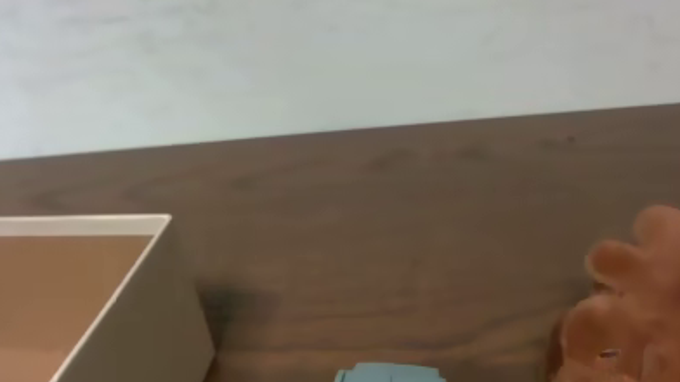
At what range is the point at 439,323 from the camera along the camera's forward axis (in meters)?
0.346

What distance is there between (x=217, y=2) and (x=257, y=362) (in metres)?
0.362

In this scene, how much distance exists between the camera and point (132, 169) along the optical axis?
59.5cm

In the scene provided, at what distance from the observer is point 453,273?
0.389m

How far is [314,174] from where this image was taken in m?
0.542

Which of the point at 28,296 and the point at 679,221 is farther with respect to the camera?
the point at 28,296

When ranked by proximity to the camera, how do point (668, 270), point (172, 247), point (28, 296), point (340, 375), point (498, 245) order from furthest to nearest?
1. point (498, 245)
2. point (28, 296)
3. point (172, 247)
4. point (668, 270)
5. point (340, 375)

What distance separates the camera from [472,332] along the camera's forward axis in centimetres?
33.7

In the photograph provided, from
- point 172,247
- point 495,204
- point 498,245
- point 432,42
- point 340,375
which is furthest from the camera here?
point 432,42

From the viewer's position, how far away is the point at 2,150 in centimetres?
64.6

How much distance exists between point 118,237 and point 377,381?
0.165 m

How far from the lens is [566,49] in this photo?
579mm

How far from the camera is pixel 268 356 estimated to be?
33.9 cm

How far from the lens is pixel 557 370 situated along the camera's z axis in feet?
0.840

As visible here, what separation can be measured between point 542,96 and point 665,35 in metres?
0.133

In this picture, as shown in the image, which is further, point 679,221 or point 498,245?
point 498,245

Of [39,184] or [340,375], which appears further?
[39,184]

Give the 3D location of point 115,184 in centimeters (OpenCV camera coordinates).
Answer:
(-22.1, -0.5, 56.6)

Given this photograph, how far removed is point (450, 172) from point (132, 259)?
305mm

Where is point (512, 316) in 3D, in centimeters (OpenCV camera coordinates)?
(10.8, 7.9, 34.4)

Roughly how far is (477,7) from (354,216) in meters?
0.252

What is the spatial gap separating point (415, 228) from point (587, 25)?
29.8 cm

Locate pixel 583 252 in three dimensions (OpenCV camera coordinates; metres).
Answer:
(0.174, 0.044, 0.393)
